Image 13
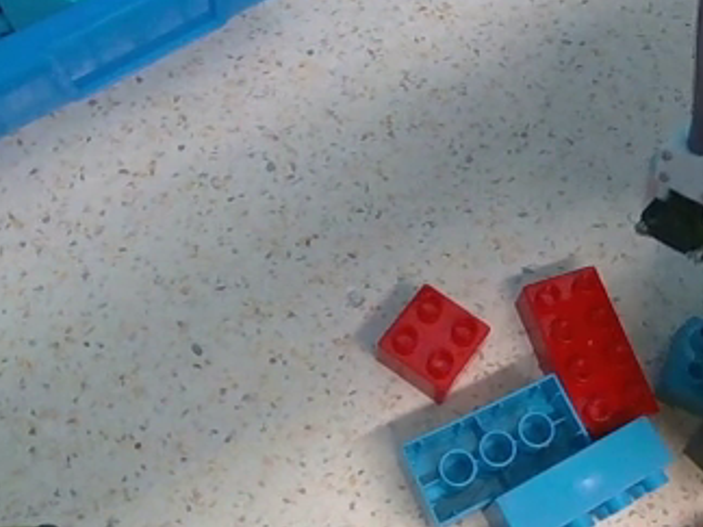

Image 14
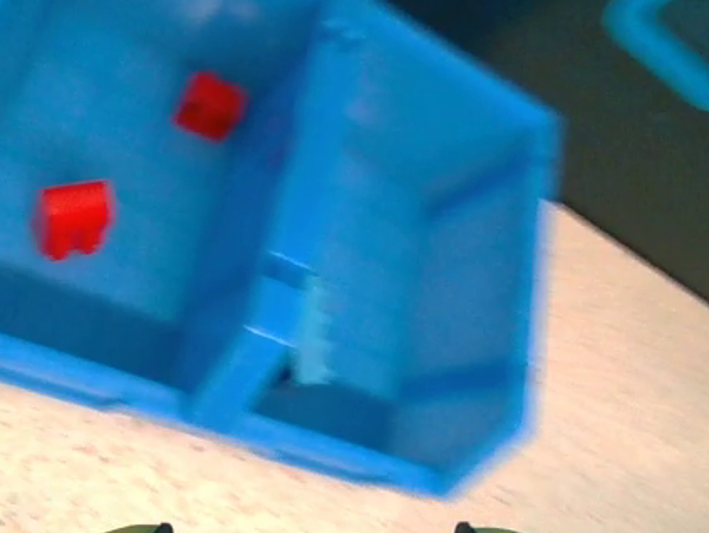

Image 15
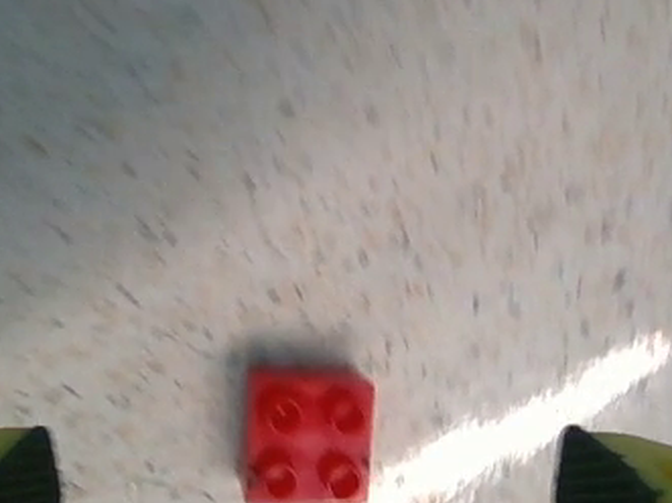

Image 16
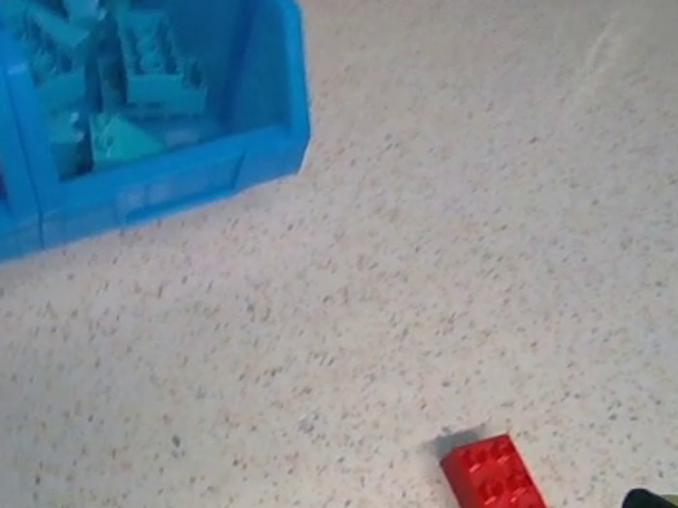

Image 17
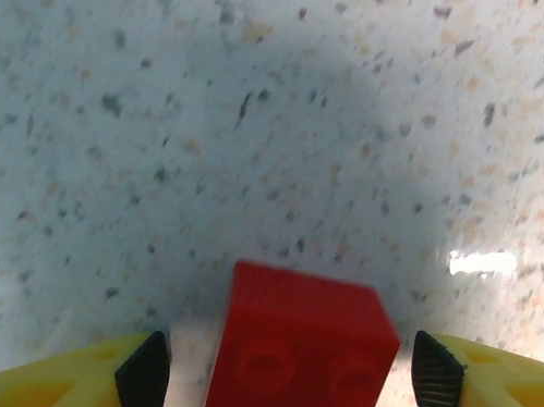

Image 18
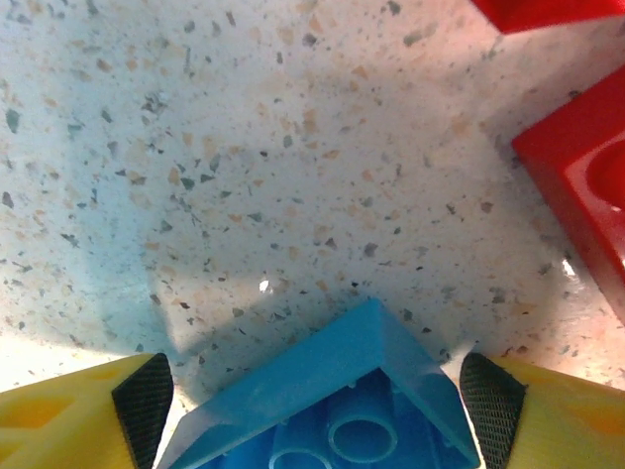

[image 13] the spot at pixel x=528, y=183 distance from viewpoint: 0.366 m
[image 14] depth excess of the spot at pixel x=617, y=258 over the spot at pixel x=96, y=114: 0.236 m
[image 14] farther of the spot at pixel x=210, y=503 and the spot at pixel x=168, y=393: The spot at pixel x=210, y=503
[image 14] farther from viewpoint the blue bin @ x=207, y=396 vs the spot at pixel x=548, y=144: The spot at pixel x=548, y=144
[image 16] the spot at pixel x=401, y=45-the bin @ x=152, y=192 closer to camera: The bin @ x=152, y=192
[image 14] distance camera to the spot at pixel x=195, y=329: 0.336 m
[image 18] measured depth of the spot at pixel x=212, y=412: 0.094 m
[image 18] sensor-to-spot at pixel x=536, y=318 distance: 0.083 m
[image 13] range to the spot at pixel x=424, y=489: 0.293 m
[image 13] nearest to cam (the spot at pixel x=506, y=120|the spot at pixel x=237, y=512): The spot at pixel x=237, y=512
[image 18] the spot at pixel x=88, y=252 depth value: 0.088 m
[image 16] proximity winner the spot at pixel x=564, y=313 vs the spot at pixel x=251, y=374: The spot at pixel x=251, y=374
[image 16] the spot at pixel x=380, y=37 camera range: 0.572 m
